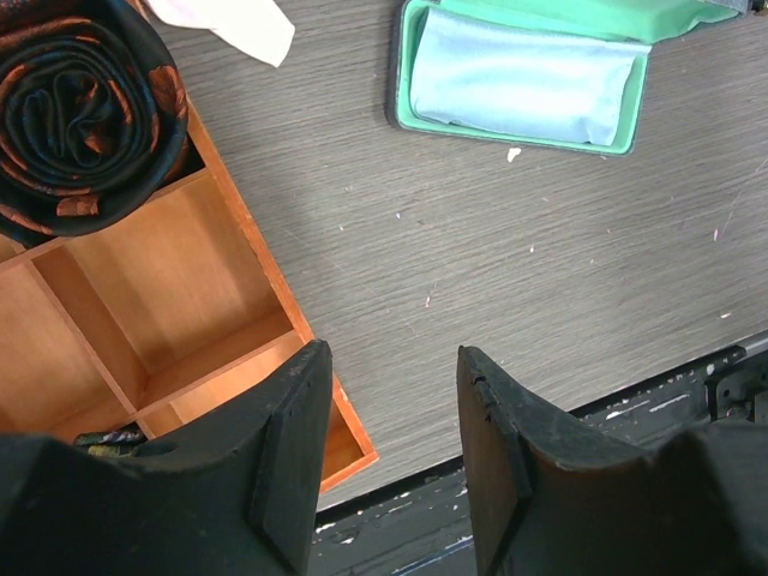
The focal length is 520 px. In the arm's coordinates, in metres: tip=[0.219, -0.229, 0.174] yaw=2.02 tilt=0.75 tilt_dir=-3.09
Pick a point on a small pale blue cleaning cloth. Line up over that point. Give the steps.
Small pale blue cleaning cloth: at (508, 81)
Going straight down, the gripper lands at: (302, 272)
Offset right in the image ≈ 0.122 m
Offset up in the image ≈ 0.109 m
Image right, in the arm's axes = (cos(yaw), sin(yaw)) = (cos(2.02), sin(2.02)) = (-0.434, 0.901)
Image up, in the arm's axes = (-sin(yaw), cos(yaw)) = (-0.901, -0.434)
Move = offset right × image right + offset up × image up = 0.122 × (-0.434, 0.901) + 0.109 × (-0.901, -0.434) = (-0.151, 0.063) m
Goal = tip + move = (0.219, -0.229) + (-0.151, 0.063) = (0.068, -0.166) m
Length of the move = √((-0.151)² + 0.063²) = 0.164 m
Already lined up (within 0.02 m)? 0.164 ≥ 0.02, so no
